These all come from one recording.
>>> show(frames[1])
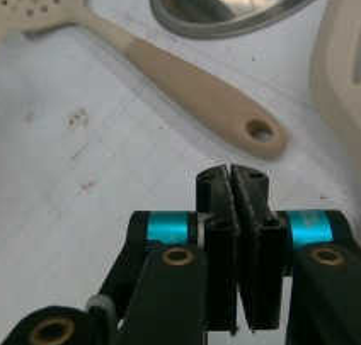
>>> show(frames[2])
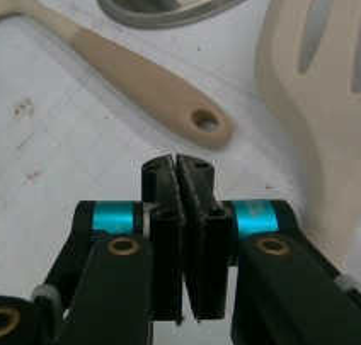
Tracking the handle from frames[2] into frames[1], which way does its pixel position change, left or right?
Right.
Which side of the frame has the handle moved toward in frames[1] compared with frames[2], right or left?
Right.
